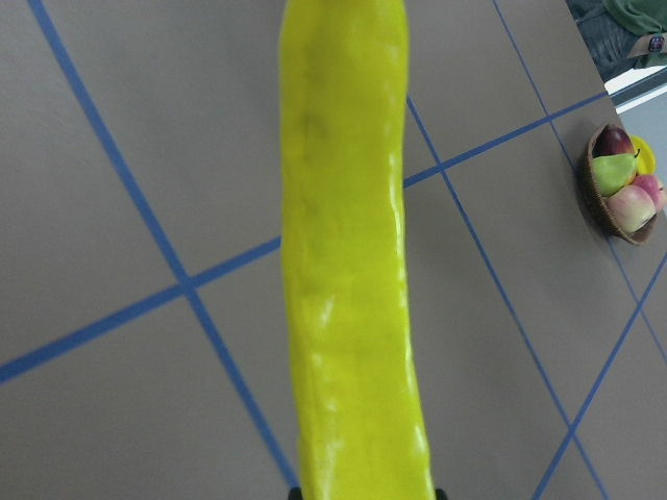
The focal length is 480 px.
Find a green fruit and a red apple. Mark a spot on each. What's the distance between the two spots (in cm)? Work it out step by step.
Green fruit: at (615, 171), depth ≈ 86.2 cm
Red apple: at (631, 205), depth ≈ 86.5 cm
Difference in the image plane ≈ 6.8 cm
Depth difference = 86.5 - 86.2 = 0.3 cm
Total distance = sqrt(difference in the image plane^2 + depth difference^2) = sqrt(6.8^2 + 0.3^2) = 6.8 cm
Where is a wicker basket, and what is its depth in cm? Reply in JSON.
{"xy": [594, 200], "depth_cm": 88.5}
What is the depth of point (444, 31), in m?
0.752
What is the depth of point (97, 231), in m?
0.351
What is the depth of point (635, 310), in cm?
90.5
